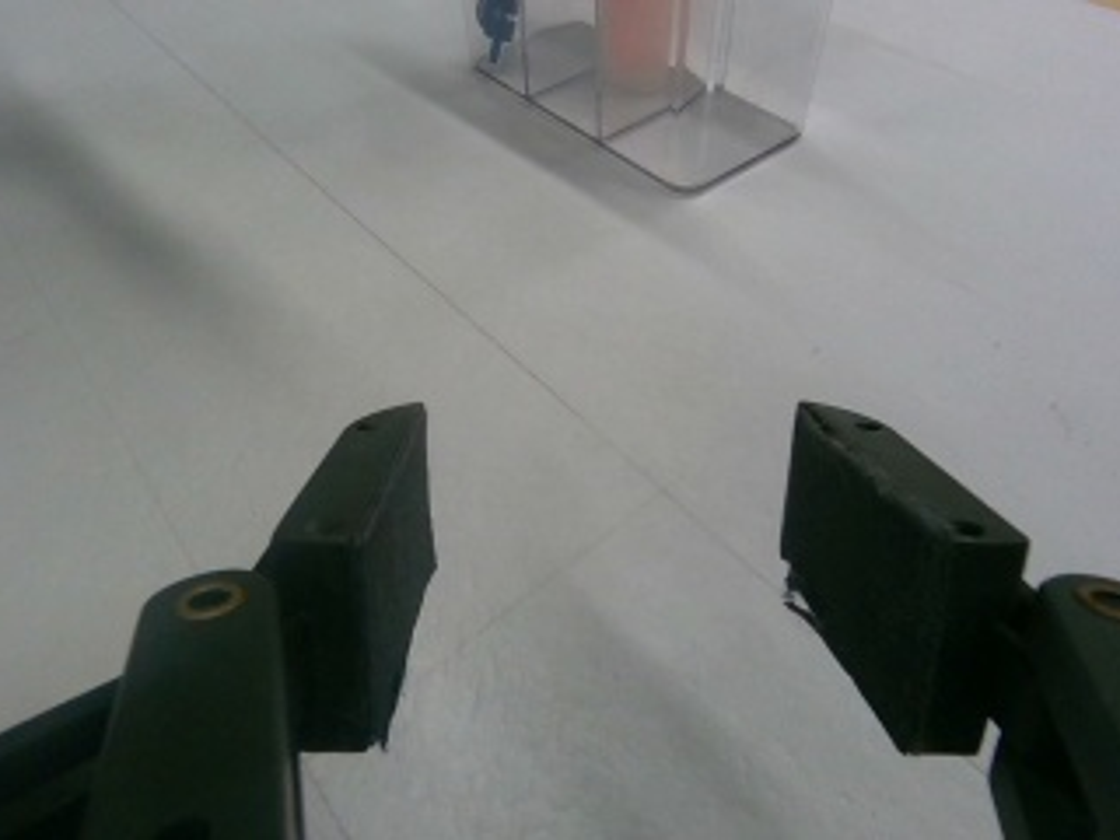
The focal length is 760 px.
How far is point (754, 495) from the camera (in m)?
0.172
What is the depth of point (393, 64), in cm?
31.4
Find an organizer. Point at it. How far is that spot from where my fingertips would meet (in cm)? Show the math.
Where the fingertips would meet: at (601, 463), depth ≈ 11.2 cm
Organizer: at (680, 78), depth ≈ 21.7 cm
Ahead = object depth − fingertip depth = 21.7 − 11.2 = 10.5 cm
Right of the fingertips ≈ 3.1 cm
Down from the fingertips ≈ -10.4 cm
Straight-line distance = √(ahead² + right² + down²) = √(10.5² + 3.1² + (-10.4)²) = 15.1 cm
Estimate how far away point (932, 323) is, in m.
0.202
